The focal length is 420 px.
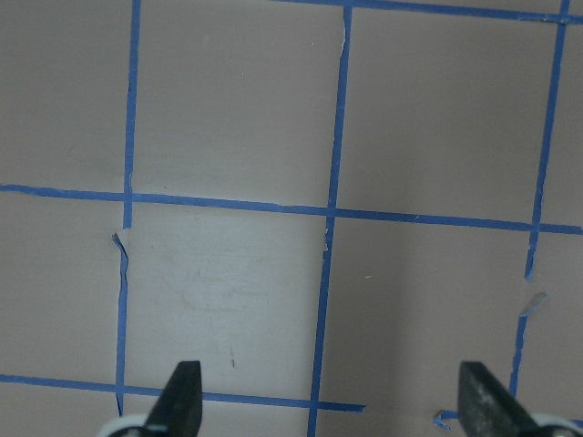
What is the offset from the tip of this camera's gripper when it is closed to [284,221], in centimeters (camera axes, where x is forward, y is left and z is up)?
(33.9, 2.5, 5.4)

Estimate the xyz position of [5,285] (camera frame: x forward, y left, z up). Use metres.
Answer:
(0.510, 0.353, -0.082)

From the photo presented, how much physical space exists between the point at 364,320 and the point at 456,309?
11.1cm

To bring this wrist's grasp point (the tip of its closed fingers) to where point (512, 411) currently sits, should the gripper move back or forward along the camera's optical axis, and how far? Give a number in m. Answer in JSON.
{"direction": "back", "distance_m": 0.048}

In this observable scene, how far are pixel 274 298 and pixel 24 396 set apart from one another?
0.339 meters

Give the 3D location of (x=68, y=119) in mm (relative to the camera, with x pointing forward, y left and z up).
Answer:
(491, 265, 115)

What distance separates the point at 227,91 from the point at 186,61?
5.8 cm

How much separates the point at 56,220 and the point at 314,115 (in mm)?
332

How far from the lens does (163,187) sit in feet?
1.631

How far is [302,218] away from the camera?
1.636ft

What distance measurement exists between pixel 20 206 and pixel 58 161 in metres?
0.072

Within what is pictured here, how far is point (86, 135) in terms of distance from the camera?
19.38 inches

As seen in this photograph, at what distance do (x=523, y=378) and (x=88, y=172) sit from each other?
580 millimetres

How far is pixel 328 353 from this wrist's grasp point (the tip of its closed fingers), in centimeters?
37.1

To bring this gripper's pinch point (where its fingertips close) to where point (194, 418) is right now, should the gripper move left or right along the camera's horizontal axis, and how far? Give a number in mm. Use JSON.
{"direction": "left", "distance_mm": 45}

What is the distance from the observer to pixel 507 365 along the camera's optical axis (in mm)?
514

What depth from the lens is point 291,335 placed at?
0.513 metres

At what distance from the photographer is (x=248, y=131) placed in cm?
48.9

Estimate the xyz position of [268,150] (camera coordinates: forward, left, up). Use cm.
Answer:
(49.1, 3.2, 7.8)

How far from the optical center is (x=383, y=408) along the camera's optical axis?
1.707ft

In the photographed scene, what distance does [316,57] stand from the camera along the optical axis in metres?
0.481

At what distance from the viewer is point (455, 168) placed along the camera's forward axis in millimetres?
491
